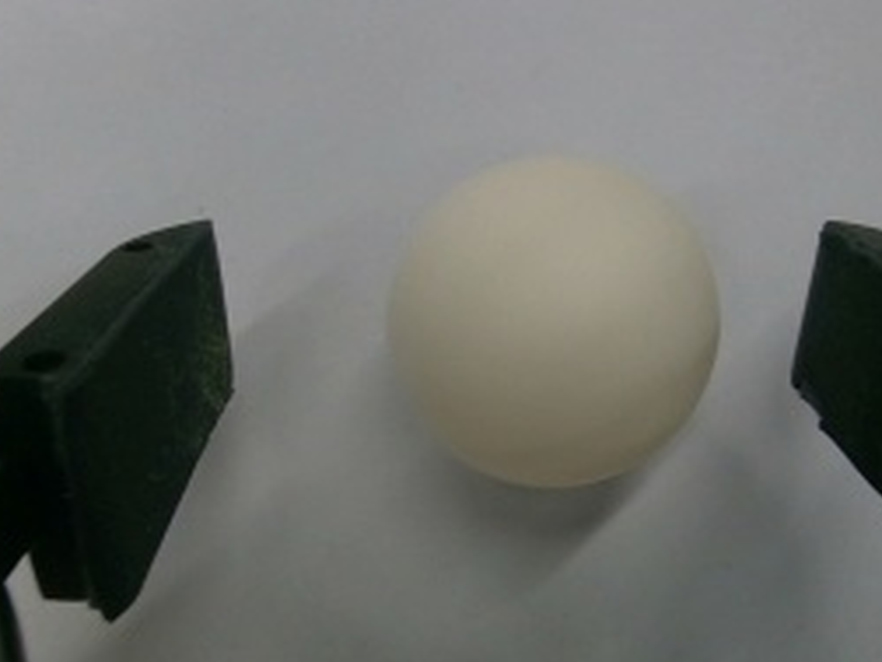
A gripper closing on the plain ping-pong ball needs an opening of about 3.6 centimeters.
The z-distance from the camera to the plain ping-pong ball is 7.7 centimeters.
